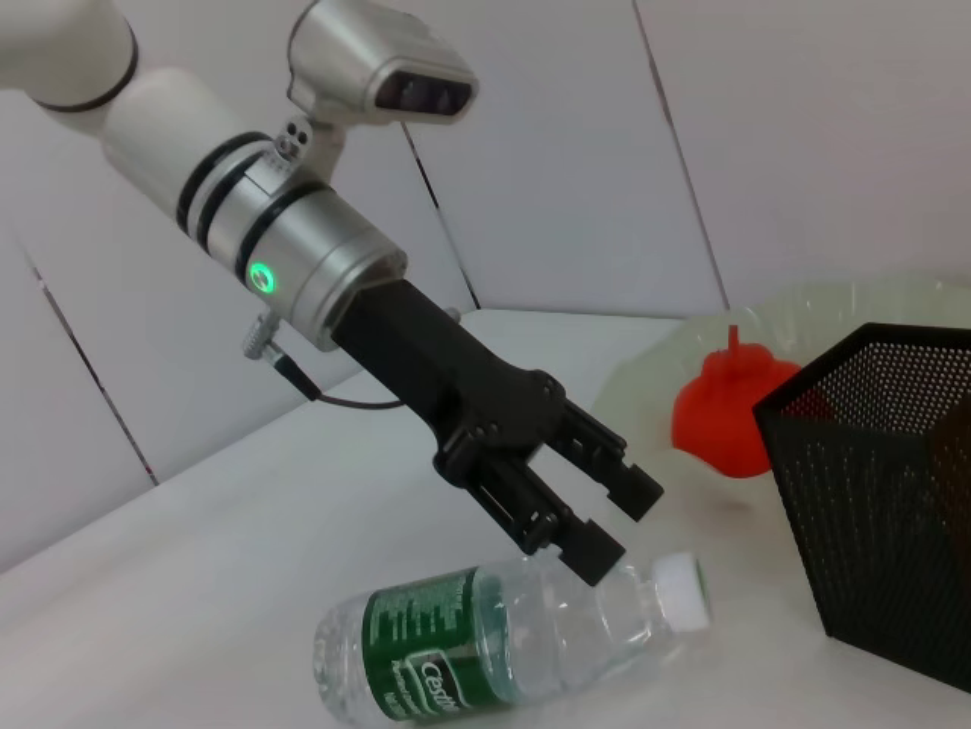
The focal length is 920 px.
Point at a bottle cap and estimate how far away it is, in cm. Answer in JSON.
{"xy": [678, 577], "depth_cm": 38.5}
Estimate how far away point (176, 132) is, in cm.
38.3
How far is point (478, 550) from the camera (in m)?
0.559
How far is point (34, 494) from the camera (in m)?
0.877
